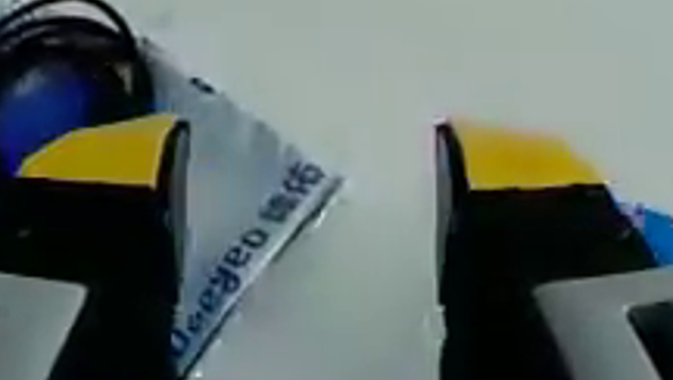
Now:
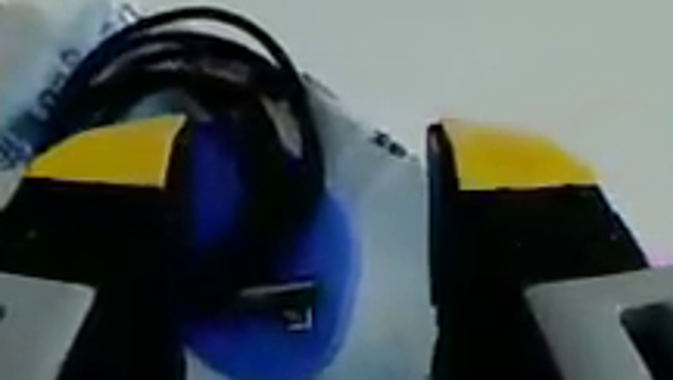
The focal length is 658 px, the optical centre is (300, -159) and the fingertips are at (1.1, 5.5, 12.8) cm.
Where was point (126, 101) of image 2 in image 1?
[17, 72]
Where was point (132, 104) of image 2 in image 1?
[21, 75]
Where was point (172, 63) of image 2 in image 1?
[50, 40]
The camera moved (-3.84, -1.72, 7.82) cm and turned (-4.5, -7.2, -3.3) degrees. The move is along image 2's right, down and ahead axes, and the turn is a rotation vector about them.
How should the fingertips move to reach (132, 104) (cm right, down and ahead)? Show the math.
In image 1: (21, 75)
Lens distortion: noticeable, but triangulation still works here
With the camera's turn undone = (21, 75) rotated by (4.5, 7.2, 3.3) degrees = (109, -3)
Disparity in y = -3 - 104 = -107 px
Pixels from centre = -3 - (-159) = 156 px
Depth = (focal length * move down - pixels from centre * move ahead) / disparity = (658 * (-1.72) - 156 * 7.82) / (-107) = (-1131.76 - 1219.92) / (-107) = -2351.68 / (-107) = 22.0 cm
Right of the camera ~ -6.1 cm
Down from the camera ~ 9.6 cm
From the fingertips = (right, down, depth) - fingertips = (-6.1, 9.6, 22.0) - (1.1, 5.5, 12.8) = (-7.2, 4.1, 9.2) cm
Between the fingers? no
